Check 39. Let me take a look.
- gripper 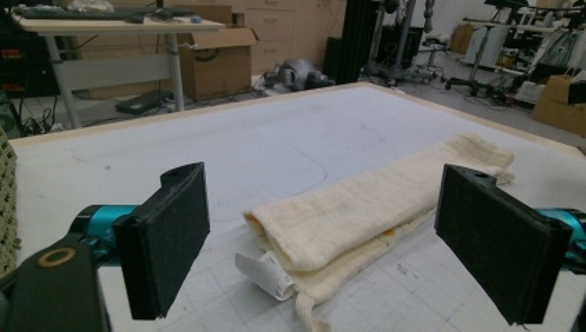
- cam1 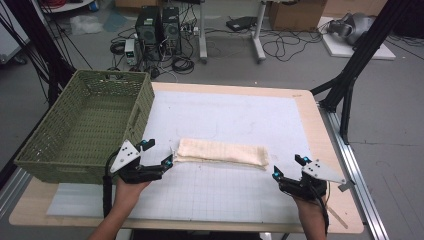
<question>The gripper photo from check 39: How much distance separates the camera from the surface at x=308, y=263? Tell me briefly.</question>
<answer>It's 18.7 cm away.</answer>
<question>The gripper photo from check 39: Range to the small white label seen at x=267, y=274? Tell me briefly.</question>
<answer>That's 17.4 cm.</answer>
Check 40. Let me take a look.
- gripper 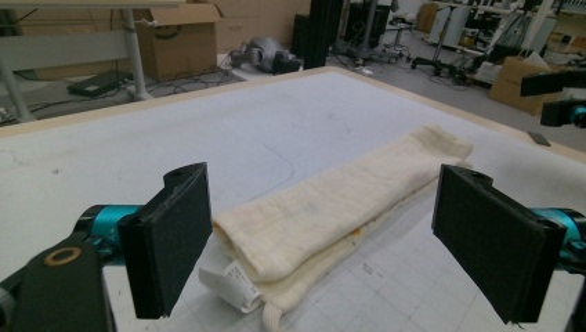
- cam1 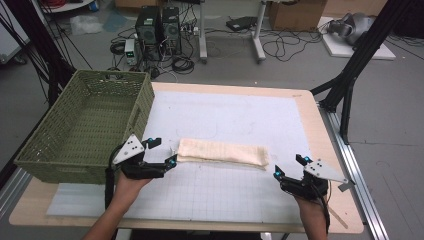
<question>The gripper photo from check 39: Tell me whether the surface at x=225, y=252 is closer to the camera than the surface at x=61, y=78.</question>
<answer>Yes</answer>
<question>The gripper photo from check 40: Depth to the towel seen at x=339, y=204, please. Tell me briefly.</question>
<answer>That's 24.8 cm.</answer>
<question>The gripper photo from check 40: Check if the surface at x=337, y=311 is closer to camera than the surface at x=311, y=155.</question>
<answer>Yes</answer>
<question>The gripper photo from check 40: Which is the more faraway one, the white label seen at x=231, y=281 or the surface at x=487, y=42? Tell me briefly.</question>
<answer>The surface at x=487, y=42 is deeper.</answer>
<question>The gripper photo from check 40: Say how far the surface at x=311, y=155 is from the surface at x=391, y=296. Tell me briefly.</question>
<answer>Estimated: 18.0 cm.</answer>
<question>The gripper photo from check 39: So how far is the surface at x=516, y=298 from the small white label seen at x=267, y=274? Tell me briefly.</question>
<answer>My estimate is 12.9 cm.</answer>
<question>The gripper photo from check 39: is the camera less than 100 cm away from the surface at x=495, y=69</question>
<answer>No</answer>
